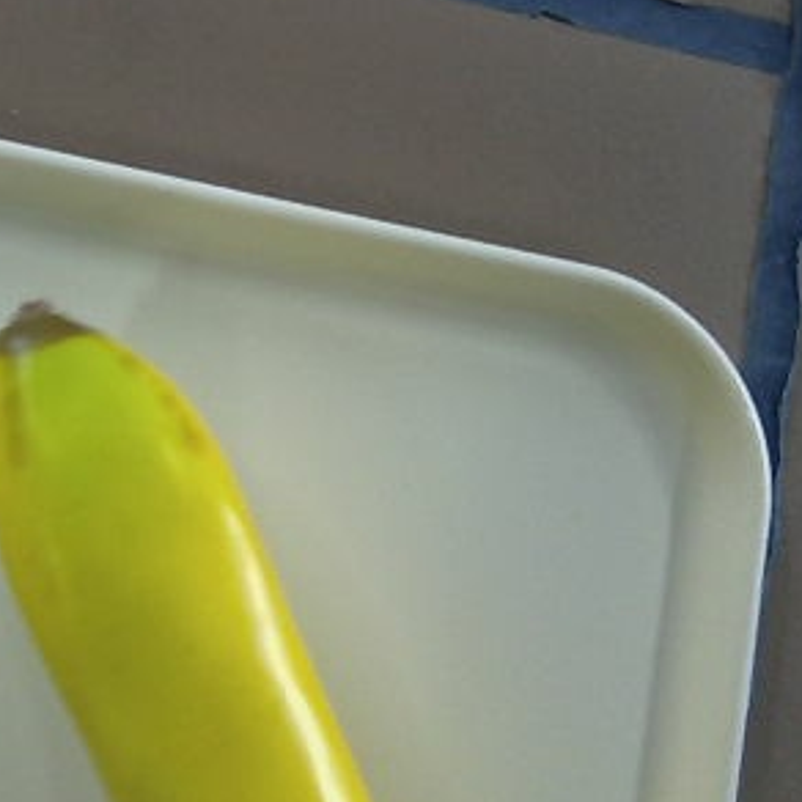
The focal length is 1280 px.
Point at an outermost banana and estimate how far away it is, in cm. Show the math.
Position in the image: (168, 635)
Edges: (45, 662), (272, 566)
Size in the image = √((272 - 45)² + (662 - 566)²) = 246 px
Actual size ≈ 3.4 cm
Depth = focal length · actual size / size in the image = 1280 · 3.4 / 246 = 17.7 cm
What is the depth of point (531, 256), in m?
0.21
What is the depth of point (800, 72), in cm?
23.3
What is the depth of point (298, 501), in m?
0.21
